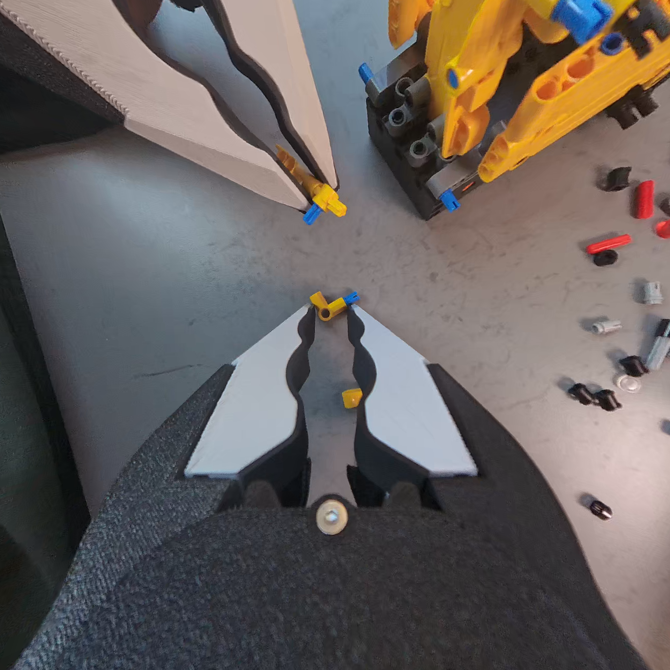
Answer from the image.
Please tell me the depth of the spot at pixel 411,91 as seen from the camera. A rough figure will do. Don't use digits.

four inches

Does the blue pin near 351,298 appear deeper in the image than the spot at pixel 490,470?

yes

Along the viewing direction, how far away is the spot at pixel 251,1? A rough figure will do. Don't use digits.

three inches

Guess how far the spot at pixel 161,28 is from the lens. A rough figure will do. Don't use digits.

six inches

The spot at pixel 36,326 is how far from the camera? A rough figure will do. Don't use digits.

eight inches

